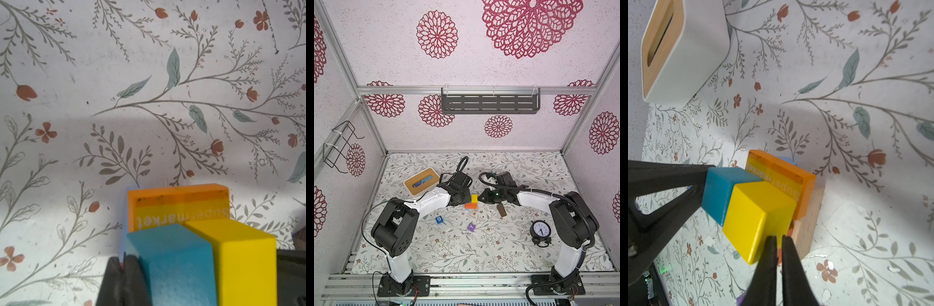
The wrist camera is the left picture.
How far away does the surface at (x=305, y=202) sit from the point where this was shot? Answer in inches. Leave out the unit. 8.8
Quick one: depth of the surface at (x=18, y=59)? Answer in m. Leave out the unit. 0.129
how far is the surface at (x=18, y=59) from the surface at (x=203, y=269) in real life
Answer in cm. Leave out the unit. 14.7
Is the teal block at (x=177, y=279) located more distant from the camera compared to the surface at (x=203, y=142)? No.
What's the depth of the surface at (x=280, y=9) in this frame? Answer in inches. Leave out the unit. 8.2
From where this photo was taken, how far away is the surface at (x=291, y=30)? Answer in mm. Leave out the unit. 212
